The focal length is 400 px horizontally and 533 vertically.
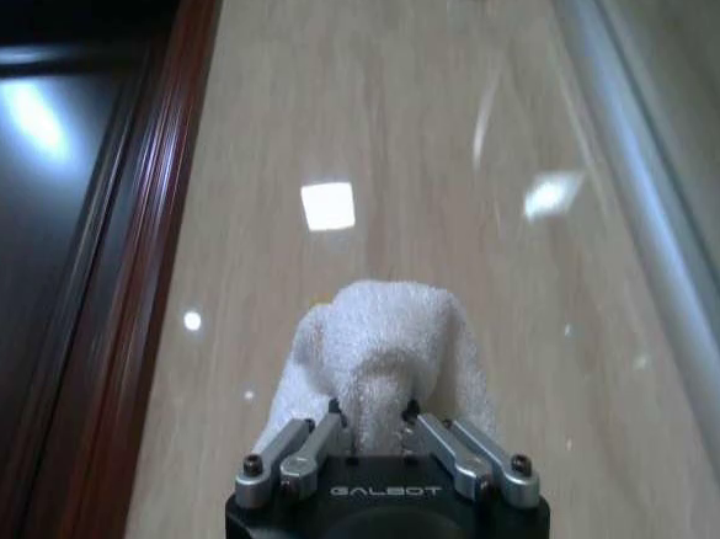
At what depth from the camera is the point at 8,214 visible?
615 millimetres

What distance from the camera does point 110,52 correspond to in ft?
2.214

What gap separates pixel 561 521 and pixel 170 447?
34.2 centimetres

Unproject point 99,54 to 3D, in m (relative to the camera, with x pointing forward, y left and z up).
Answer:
(0.677, 0.449, 0.277)

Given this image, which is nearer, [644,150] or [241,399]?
[241,399]

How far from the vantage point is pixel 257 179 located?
48.6 centimetres

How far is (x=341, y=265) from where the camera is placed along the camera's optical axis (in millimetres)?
430

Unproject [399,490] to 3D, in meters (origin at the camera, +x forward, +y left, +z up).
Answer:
(0.125, -0.012, -0.052)

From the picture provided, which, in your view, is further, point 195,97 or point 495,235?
point 195,97

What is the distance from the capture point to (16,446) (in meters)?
0.473

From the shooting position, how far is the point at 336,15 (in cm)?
60.7

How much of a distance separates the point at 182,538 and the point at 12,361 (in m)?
0.377

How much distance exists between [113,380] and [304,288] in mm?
196

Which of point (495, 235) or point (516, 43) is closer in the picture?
point (495, 235)

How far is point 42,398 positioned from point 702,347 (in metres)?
0.732

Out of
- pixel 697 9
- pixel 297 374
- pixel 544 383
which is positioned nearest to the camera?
pixel 297 374

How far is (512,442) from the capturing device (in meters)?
0.346

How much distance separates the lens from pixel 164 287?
1.384 ft

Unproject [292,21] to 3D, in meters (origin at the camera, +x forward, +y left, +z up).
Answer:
(0.610, 0.103, 0.284)

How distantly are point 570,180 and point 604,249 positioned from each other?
7.2 cm

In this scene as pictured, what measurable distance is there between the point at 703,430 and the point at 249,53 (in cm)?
61.9

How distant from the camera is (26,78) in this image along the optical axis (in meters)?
0.676

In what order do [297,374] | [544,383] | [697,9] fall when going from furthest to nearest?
[697,9] → [544,383] → [297,374]
